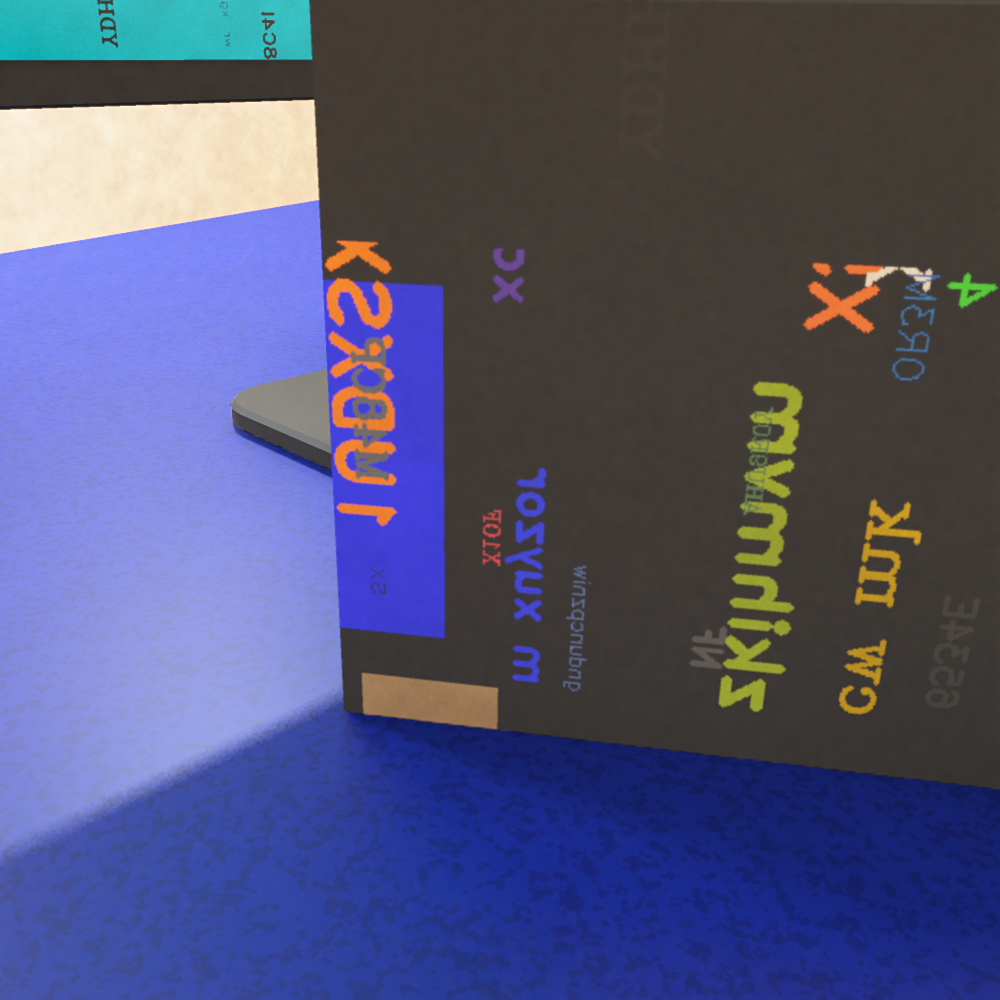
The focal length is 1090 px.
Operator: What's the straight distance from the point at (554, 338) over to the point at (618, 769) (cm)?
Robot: 9.6 cm
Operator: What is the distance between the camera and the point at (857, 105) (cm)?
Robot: 18.8 cm
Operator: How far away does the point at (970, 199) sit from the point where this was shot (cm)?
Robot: 19.1 cm
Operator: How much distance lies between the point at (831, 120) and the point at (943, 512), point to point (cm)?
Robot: 7.8 cm
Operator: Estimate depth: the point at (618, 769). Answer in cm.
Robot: 24.0 cm
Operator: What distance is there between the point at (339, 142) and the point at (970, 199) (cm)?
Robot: 11.5 cm
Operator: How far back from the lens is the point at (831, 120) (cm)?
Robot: 19.0 cm
